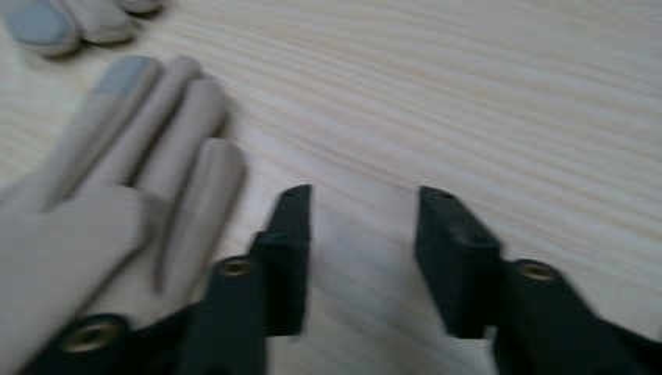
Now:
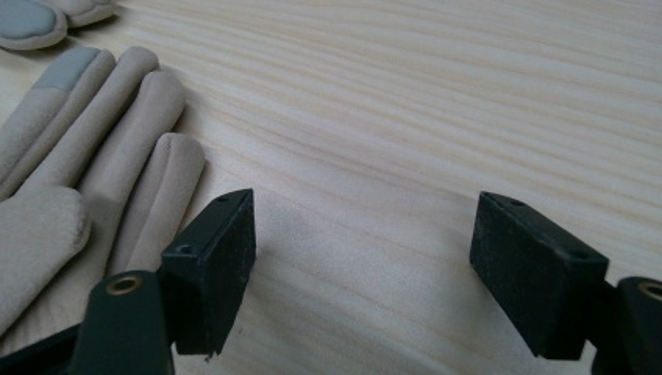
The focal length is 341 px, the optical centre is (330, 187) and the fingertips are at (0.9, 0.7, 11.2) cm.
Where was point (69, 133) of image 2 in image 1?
[127, 137]
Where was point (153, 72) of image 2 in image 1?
[196, 80]
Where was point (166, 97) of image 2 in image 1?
[209, 105]
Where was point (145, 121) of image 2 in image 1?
[191, 127]
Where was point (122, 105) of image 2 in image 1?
[169, 111]
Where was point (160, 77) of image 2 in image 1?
[203, 85]
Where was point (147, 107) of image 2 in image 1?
[193, 113]
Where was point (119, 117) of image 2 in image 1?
[166, 122]
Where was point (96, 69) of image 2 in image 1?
[146, 76]
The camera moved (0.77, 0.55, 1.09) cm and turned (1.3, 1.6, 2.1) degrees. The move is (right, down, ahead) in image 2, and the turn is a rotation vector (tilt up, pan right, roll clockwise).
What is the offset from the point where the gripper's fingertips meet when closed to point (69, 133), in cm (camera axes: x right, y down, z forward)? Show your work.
Match in image 1: (127, 137)
Lens distortion: small
With the camera's turn undone = (127, 137) rotated by (-1.3, -1.6, -2.1) degrees = (113, 152)
Disparity in x = 113 − 69 = 44 px
Pixels from centre = 113 − 330 = -217 px
Depth = (focal length × move right − pixels from centre × move ahead) / disparity = (341 × 0.77 − (-217) × 1.09) / 44 = (262.57 − (-236.53)) / 44 = 499.1 / 44 = 11.3 cm
Right of the camera = (x − centre x) × depth / focal length = (69 − 330) × 11.3 / 341 = -8.6 cm
Down from the camera = (y − centre y) × depth / focal length = (133 − 187) × 11.3 / 341 = -1.8 cm
Offset = (right, down, depth) − fingertips = (-8.6, -1.8, 11.3) − (0.9, 0.7, 11.2) = (-9.5, -2.5, 0.1) cm
Between the fingers? no
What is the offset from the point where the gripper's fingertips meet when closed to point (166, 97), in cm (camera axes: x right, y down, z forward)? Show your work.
Match in image 1: (209, 105)
Lens distortion: small
With the camera's turn undone = (209, 105) rotated by (-1.3, -1.6, -2.1) degrees = (196, 117)
Disparity in x = 196 − 166 = 30 px
Pixels from centre = 196 − 330 = -134 px
Depth = (focal length × move right − pixels from centre × move ahead) / disparity = (341 × 0.77 − (-134) × 1.09) / 30 = (262.57 − (-146.06)) / 30 = 408.63 / 30 = 13.6 cm
Right of the camera = (x − centre x) × depth / focal length = (166 − 330) × 13.6 / 341 = -6.5 cm
Down from the camera = (y − centre y) × depth / focal length = (97 − 187) × 13.6 / 341 = -3.6 cm
Offset = (right, down, depth) − fingertips = (-6.5, -3.6, 13.6) − (0.9, 0.7, 11.2) = (-7.4, -4.3, 2.4) cm
Between the fingers? no
